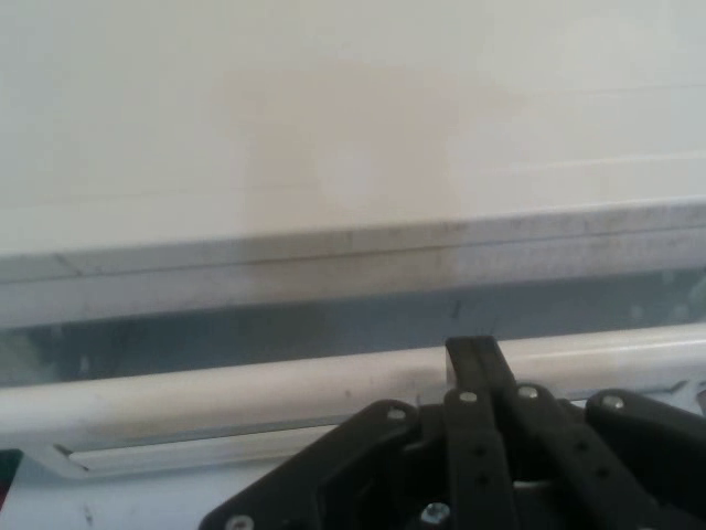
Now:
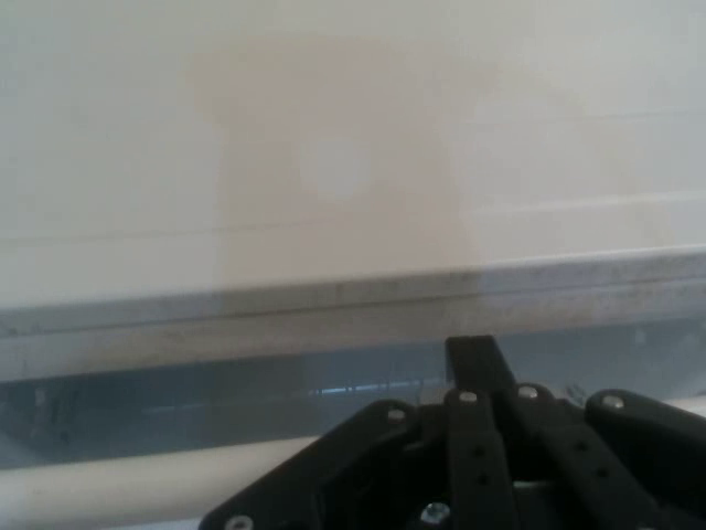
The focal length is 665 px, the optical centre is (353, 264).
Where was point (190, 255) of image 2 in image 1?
[224, 208]
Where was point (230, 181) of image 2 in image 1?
[256, 149]
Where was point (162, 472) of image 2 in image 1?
[203, 382]
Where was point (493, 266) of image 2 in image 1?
[479, 217]
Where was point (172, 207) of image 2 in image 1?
[209, 170]
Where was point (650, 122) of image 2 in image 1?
[619, 96]
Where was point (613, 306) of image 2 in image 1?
[589, 257]
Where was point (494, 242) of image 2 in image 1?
[481, 197]
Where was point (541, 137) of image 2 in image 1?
[523, 111]
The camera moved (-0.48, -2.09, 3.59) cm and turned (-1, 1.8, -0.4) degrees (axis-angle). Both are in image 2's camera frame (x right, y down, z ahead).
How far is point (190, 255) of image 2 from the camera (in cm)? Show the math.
In image 1: (224, 208)
Lens distortion: small
With the camera's turn undone = (224, 208) rotated by (1, -1.8, 0.4) degrees = (202, 195)
Shift in y = 195 - 255 = -60 px
Pixels from centre = 195 - 264 = -69 px
Depth = (focal length * move down - pixels from centre * move ahead) / shift = (665 * (-2.09) - (-69) * 3.59) / (-60) = (-1389.85 - (-247.71)) / (-60) = -1142.14 / (-60) = 19.0 cm
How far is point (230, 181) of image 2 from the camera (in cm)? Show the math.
In image 1: (256, 149)
Lens distortion: small
With the camera's turn undone = (256, 149) rotated by (1, -1.8, 0.4) degrees = (235, 136)
Shift in y = 136 - 181 = -45 px
Pixels from centre = 136 - 264 = -128 px
Depth = (focal length * move down - pixels from centre * move ahead) / shift = (665 * (-2.09) - (-128) * 3.59) / (-45) = (-1389.85 - (-459.52)) / (-45) = -930.33 / (-45) = 20.7 cm
